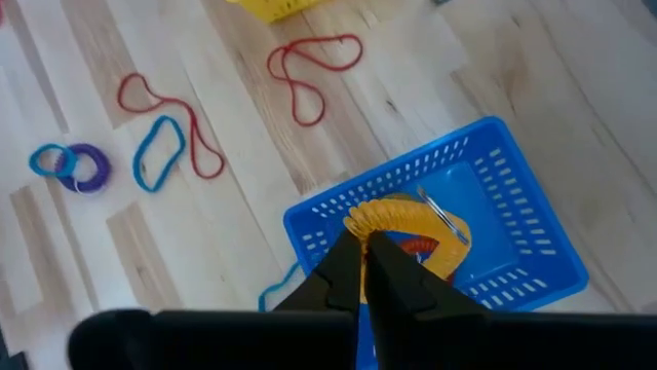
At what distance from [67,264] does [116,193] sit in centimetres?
8.2

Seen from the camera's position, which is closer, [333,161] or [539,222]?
[539,222]

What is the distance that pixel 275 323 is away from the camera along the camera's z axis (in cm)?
3.5

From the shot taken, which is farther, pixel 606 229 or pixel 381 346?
pixel 606 229

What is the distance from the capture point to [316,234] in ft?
0.83

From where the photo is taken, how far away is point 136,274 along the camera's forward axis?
11.82 inches

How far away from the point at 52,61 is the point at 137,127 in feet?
0.42

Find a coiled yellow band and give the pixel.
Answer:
[395, 220]

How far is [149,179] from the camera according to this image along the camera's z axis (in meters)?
0.31

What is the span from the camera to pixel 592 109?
9.84 inches

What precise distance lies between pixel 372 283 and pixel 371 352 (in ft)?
0.52

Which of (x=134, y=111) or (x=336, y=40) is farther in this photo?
(x=134, y=111)

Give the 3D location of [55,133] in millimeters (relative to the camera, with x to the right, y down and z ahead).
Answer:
(-274, -54, 332)

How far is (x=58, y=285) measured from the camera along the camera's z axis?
1.027 ft

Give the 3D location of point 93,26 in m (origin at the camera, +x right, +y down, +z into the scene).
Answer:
(-0.241, -0.164, 0.338)

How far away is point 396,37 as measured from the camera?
28.2 centimetres

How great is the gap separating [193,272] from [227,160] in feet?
0.34

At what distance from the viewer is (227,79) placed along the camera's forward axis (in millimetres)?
305
